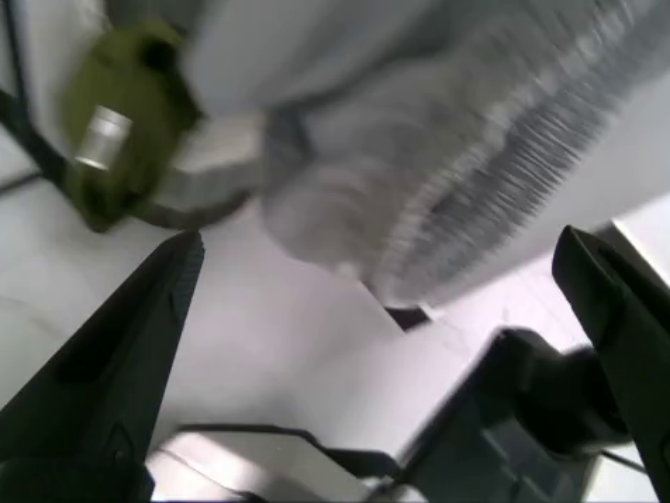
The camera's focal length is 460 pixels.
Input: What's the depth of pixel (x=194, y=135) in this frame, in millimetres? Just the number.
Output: 488
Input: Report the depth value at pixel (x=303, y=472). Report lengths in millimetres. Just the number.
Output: 531
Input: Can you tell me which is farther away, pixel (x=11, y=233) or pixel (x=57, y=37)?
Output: pixel (x=57, y=37)
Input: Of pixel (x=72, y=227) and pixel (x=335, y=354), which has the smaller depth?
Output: pixel (x=72, y=227)
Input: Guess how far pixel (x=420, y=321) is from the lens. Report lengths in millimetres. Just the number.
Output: 1010
